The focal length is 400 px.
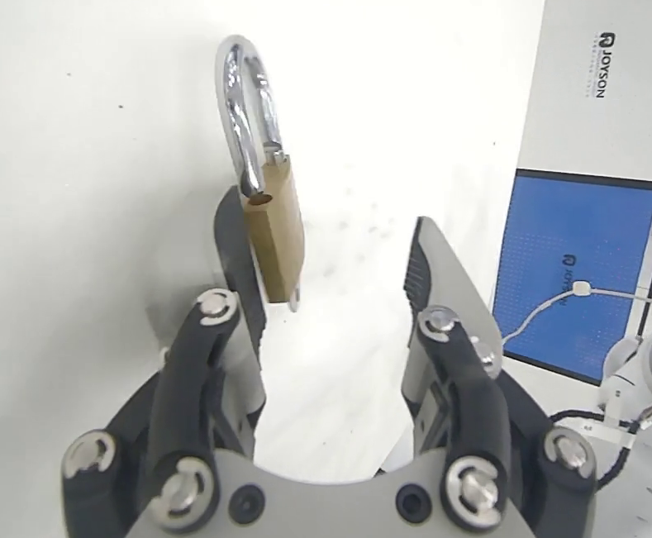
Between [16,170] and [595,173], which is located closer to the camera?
[16,170]

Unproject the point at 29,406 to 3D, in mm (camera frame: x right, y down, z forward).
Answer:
(-77, 36, 106)

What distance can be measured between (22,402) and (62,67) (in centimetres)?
8.4

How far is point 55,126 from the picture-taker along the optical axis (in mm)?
90

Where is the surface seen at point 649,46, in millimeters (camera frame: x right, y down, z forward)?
(1887, -1284, 2027)

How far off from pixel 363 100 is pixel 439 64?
0.099 m

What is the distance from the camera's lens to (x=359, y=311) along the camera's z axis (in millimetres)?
246

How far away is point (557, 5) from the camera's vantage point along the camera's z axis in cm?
222.5

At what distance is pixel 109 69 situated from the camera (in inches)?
3.72

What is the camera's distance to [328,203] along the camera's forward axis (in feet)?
0.611

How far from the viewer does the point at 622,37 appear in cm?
208.7

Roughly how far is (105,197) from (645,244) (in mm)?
3150

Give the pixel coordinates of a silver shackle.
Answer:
(249, 110)

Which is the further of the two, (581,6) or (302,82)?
(581,6)

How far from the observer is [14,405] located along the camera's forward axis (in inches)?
4.03

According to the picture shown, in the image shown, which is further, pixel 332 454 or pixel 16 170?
pixel 332 454

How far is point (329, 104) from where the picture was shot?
0.545ft

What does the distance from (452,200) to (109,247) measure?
0.953ft

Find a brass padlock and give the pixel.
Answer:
(275,241)
